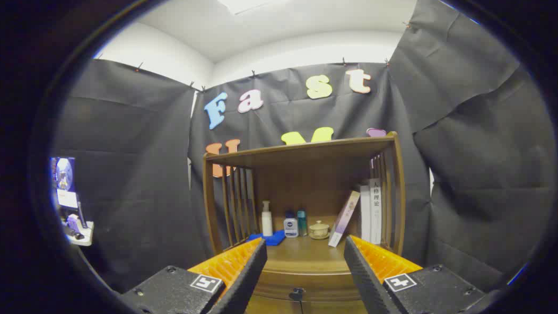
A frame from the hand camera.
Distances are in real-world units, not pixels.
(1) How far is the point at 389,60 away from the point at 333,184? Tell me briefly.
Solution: The distance is about 159.4 centimeters.
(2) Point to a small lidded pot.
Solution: 319,229
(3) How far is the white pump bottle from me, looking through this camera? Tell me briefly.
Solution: Estimated at 71.4 centimeters.
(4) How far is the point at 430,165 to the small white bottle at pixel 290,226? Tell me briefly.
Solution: About 92.6 centimeters, straight-line.
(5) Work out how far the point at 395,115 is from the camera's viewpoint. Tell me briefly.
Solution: 99.5 centimeters from the camera.
